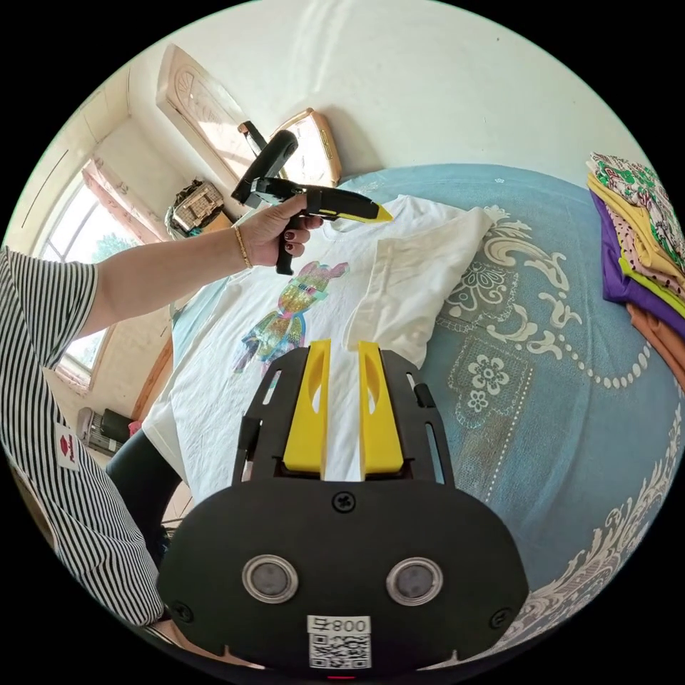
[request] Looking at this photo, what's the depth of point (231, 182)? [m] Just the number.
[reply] 1.297
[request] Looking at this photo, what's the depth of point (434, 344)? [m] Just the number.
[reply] 0.195
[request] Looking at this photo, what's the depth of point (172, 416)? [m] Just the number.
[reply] 0.352
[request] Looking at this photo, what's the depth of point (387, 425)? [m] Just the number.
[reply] 0.071
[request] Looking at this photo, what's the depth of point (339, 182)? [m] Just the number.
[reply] 0.661
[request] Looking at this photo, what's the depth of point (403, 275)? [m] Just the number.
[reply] 0.258
